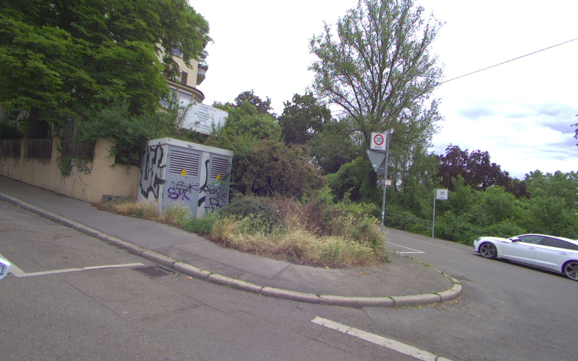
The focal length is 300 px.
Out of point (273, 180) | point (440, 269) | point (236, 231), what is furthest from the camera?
point (273, 180)

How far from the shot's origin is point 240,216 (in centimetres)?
776

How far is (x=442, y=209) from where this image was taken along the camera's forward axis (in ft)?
66.1

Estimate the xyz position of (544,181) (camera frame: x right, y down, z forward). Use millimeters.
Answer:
(46143, -1184, 53925)

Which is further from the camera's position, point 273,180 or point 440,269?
point 273,180

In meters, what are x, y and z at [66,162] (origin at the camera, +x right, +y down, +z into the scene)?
(-8.28, -0.93, 10.98)

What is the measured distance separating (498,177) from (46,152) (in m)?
40.0

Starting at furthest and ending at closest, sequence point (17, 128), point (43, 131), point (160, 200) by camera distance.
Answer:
point (17, 128) > point (43, 131) > point (160, 200)

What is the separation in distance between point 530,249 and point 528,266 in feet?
4.68

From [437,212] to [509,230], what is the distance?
555 centimetres

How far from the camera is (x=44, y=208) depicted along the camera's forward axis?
8583mm

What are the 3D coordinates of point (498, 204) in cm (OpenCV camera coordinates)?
(1219, 88, 1735)

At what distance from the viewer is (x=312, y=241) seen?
7.60 m

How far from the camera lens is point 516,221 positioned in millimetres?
16370

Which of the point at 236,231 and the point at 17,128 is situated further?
the point at 17,128

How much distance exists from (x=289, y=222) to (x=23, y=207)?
8.09m

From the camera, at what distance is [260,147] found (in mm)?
11554

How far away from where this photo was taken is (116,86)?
37.2 feet

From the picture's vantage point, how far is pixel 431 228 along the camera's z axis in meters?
18.8

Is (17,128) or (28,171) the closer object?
(28,171)

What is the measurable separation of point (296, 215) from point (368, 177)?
1843cm

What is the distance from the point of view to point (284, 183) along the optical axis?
1047 cm

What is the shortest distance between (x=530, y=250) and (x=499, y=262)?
113 cm
